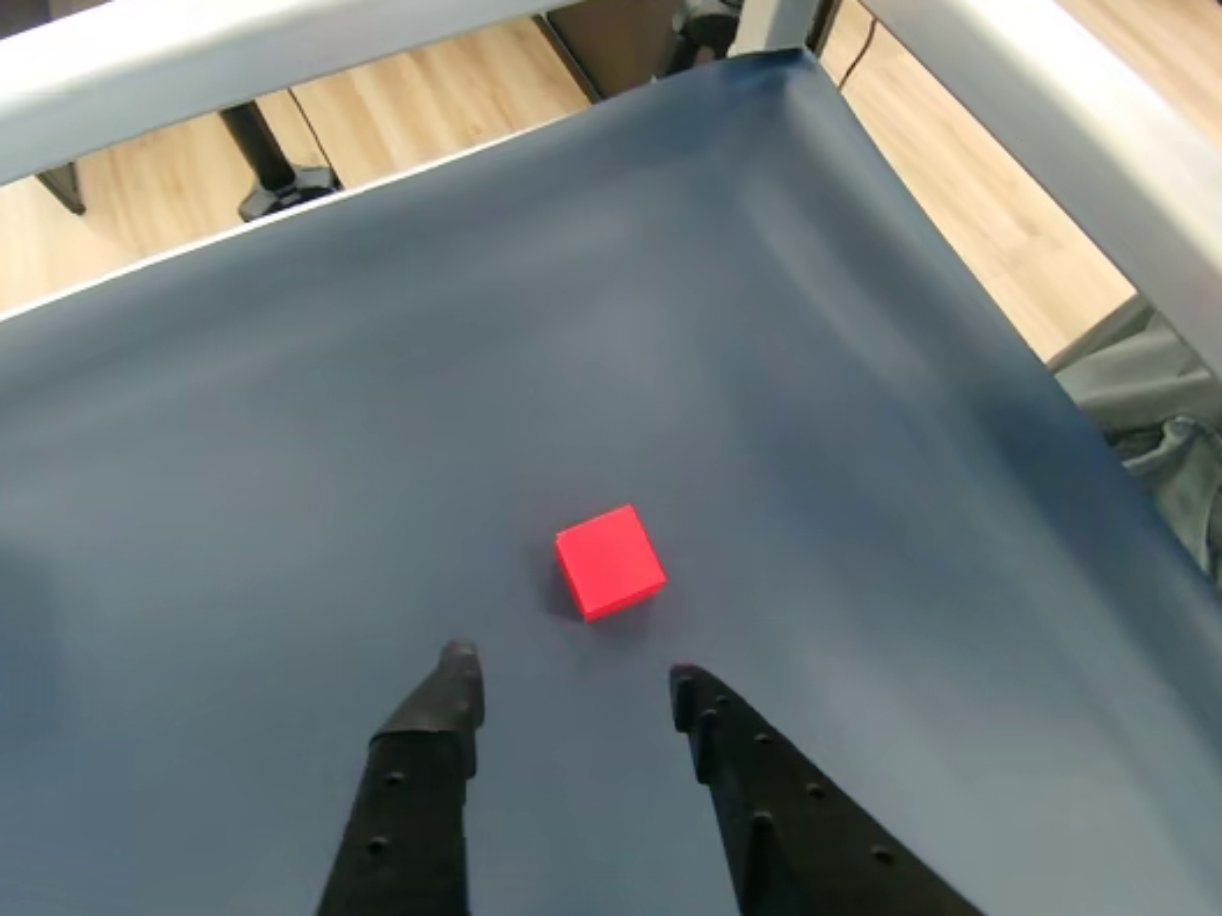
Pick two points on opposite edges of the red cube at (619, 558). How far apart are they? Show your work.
Real size: about 2.3 cm
Opposite edges: (567, 581), (650, 545)
Size in the image = sqrt((650 - 567)^2 + (581 - 545)^2) = 90 px
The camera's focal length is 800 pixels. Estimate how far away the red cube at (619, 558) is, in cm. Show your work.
Distance from the camera = focal length * real size / size in the image = 800 * 2.3 / 90 = 20.4 cm
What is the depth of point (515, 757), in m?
0.20
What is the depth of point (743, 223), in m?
0.27
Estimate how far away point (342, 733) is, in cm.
20.3
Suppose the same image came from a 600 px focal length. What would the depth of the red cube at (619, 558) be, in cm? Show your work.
Distance from the camera = focal length * real size / size in the image = 600 * 2.3 / 90 = 15.3 cm
